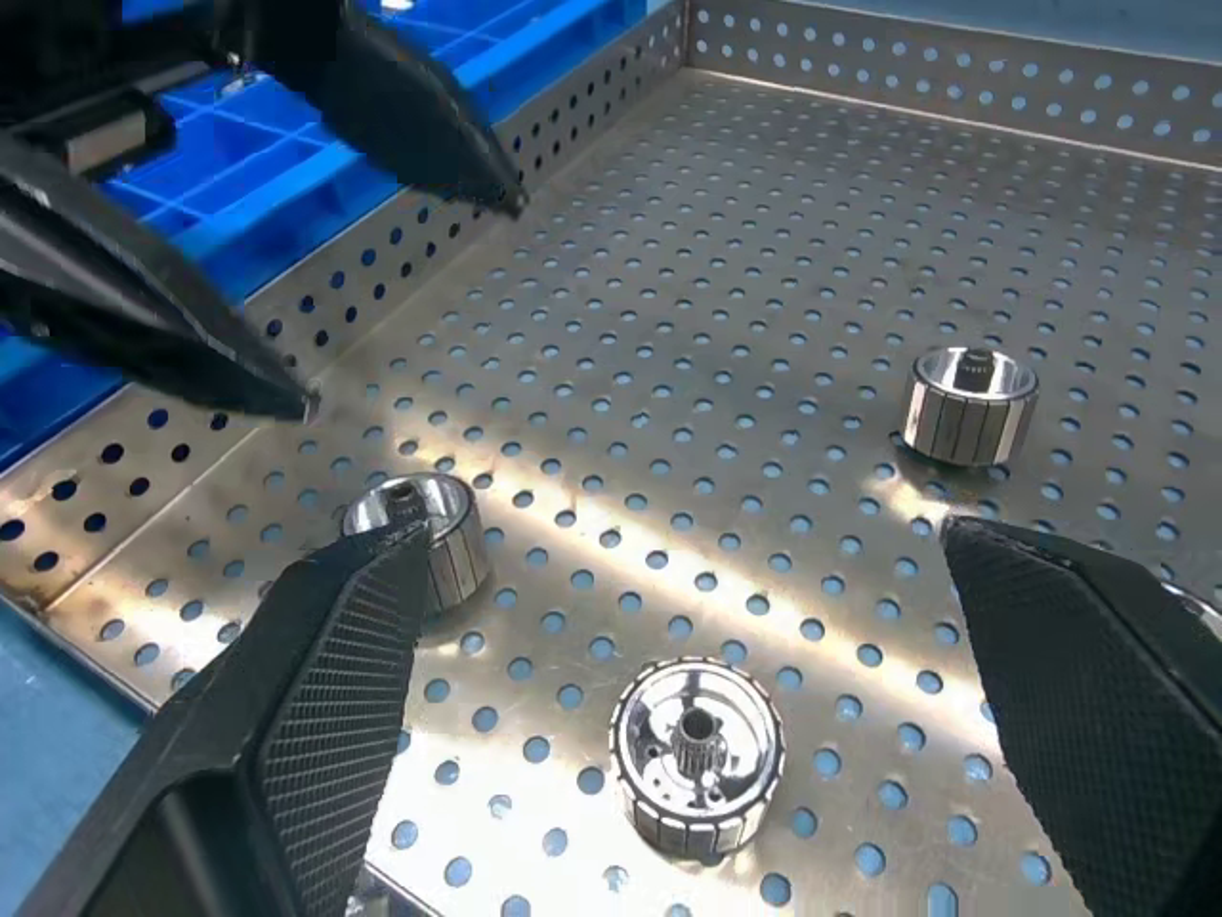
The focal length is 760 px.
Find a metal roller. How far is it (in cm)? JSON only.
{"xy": [969, 400], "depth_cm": 22.6}
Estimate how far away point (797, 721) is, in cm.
19.3
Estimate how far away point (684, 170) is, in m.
0.387
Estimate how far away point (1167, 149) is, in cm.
36.5
